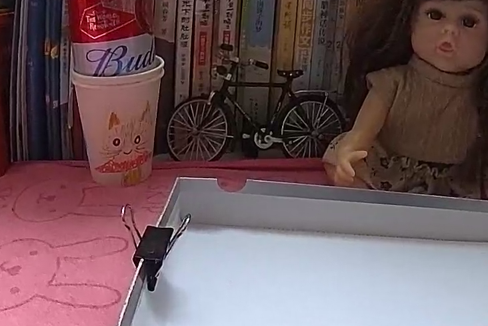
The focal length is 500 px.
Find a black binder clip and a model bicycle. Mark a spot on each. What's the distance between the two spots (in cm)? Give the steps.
Black binder clip: at (152, 243), depth ~ 25.2 cm
Model bicycle: at (304, 123), depth ~ 47.2 cm
Offset in the image plane ~ 13.6 cm
Depth offset = 47.2 - 25.2 = 22.0 cm
Distance = sqrt(offset in the image plane**2 + depth offset**2) = sqrt(13.6**2 + 22.0**2) = 25.9 cm
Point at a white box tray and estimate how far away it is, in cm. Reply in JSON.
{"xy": [275, 264], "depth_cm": 31.2}
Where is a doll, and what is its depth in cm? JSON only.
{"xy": [449, 87], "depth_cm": 39.5}
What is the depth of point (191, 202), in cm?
34.0
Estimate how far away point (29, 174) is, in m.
0.400
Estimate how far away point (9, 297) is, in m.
0.250
